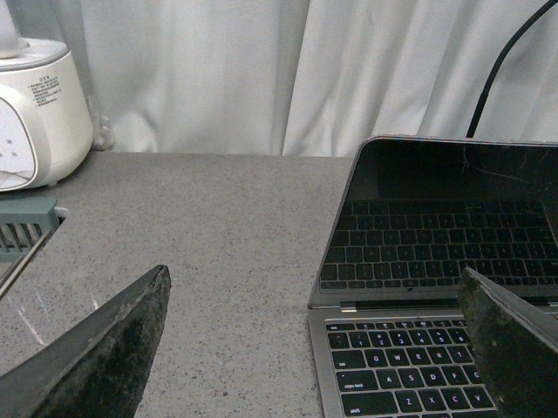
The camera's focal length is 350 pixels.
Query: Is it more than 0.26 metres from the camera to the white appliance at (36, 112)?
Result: Yes
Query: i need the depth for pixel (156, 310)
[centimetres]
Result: 8.8 centimetres
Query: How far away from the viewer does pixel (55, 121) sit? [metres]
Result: 0.470 metres
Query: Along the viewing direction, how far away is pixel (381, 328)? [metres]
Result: 0.335 metres
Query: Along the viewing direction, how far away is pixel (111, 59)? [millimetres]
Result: 560 millimetres
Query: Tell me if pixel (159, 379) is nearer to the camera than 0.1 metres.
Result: No
